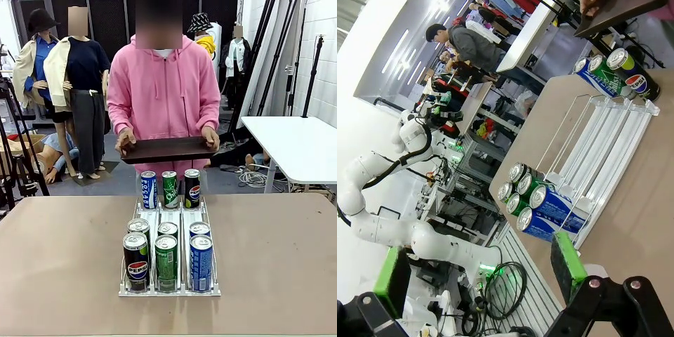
Seen from the camera, the rack at column 605, row 139 lies at a depth of 616 millimetres.
The range from the camera to point column 570, row 152 is 748 millimetres.
From the lens, point column 587, row 95 is about 789 millimetres away.
By my estimate, point column 376, row 174 is 969 millimetres from the camera.
Point column 612, row 258 appears at a camera distance of 454 millimetres.
